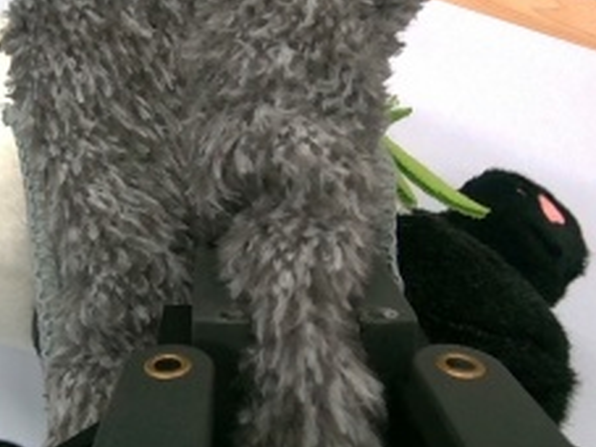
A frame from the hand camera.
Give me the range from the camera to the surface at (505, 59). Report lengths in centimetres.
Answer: Roughly 31.6 centimetres from the viewpoint.
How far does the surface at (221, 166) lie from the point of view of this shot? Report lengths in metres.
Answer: 0.089 metres from the camera.
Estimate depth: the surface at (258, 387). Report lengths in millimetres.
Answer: Maybe 75 millimetres.
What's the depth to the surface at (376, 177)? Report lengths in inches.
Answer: The camera is 3.6 inches from the surface at (376, 177).
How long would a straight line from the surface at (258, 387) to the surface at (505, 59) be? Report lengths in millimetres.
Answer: My estimate is 287 millimetres.
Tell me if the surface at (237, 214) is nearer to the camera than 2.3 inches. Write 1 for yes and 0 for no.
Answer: 0
